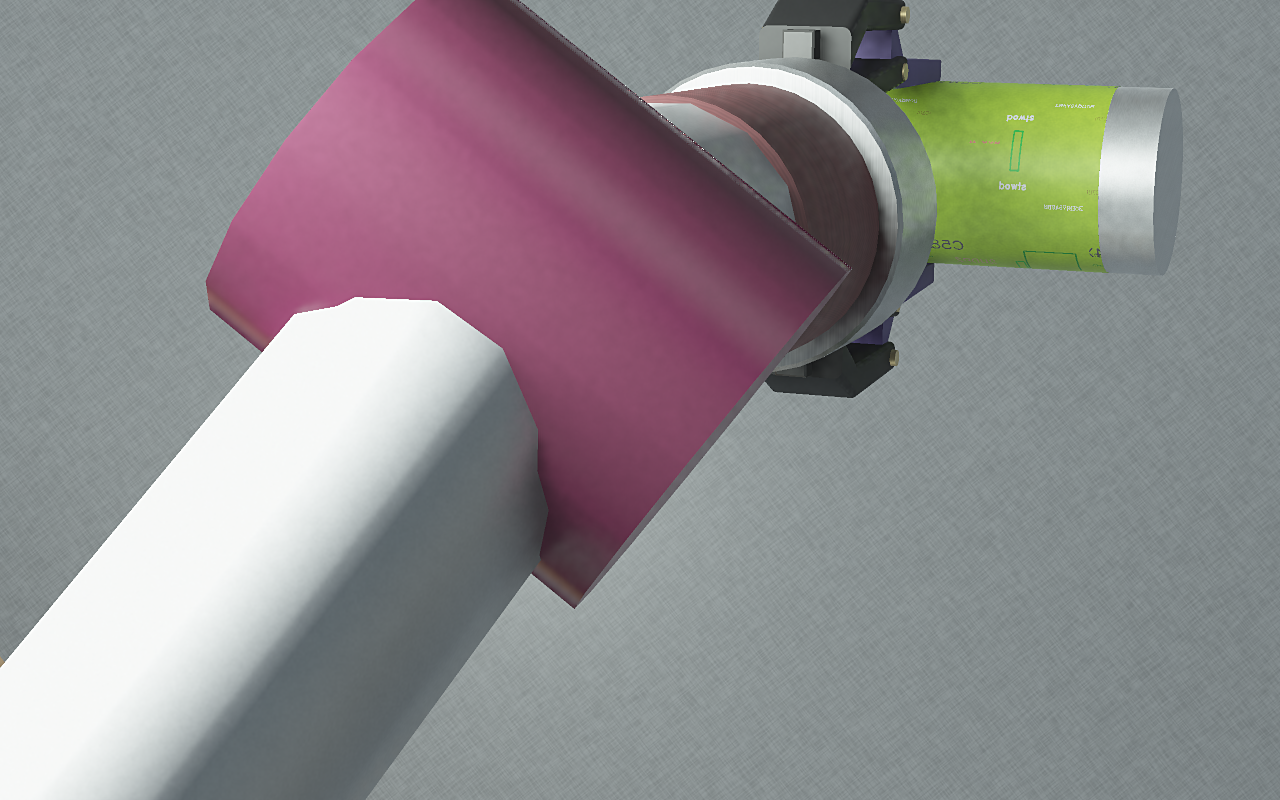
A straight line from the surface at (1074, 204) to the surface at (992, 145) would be 3 cm long.
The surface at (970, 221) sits 67 cm from the camera.
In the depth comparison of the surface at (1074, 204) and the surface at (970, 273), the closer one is the surface at (1074, 204).
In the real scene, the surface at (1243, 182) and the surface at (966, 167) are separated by 104 cm, point to point.
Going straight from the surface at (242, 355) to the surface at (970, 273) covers 51 cm.
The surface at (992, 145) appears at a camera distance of 66 cm.
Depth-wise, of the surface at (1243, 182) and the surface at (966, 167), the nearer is the surface at (966, 167).
